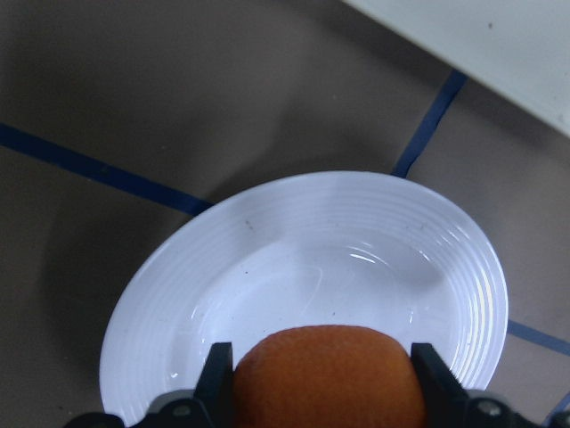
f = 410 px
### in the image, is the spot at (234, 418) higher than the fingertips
No.

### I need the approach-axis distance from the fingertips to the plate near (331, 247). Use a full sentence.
Ignoring sideways offset, the plate near (331, 247) is ahead of the fingertips along the tool axis by 5.5 centimeters.

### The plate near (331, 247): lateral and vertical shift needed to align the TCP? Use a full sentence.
You point straight at the plate near (331, 247) after moving 1.0 centimeters right and 3.5 centimeters up.

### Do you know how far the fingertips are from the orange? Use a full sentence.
Right now, the orange is 1.8 centimeters from the gripper tips.

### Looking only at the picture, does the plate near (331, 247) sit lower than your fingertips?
No.

